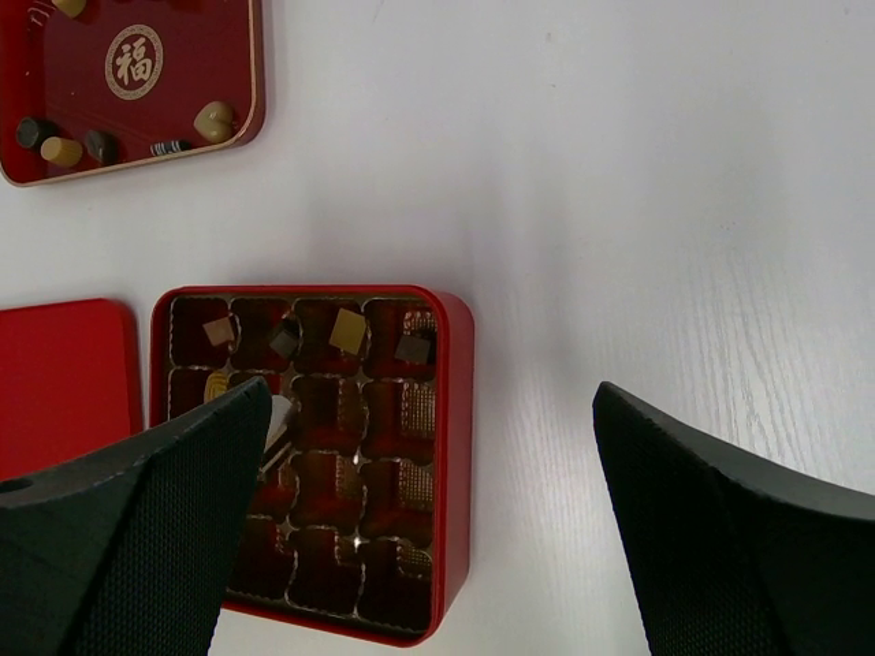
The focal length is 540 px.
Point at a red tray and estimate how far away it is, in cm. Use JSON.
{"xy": [345, 495], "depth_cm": 32.9}
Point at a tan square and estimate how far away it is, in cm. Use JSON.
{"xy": [350, 327], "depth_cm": 31.7}
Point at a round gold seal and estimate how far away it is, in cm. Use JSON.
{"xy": [134, 58], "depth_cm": 39.3}
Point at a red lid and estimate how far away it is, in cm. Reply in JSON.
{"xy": [71, 402], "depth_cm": 40.2}
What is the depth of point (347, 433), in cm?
32.6
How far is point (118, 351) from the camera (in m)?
0.385
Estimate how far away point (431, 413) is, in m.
0.313
